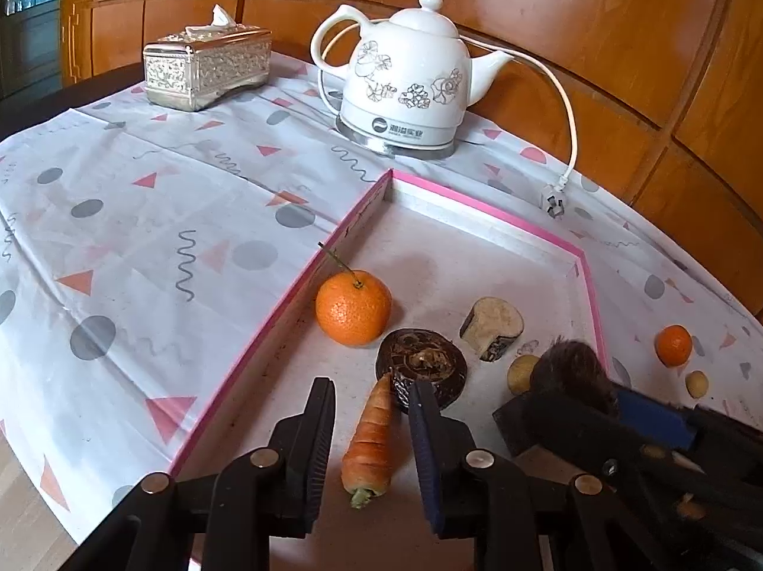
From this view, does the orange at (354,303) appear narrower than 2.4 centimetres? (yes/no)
no
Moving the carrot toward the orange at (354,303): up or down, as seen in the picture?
up
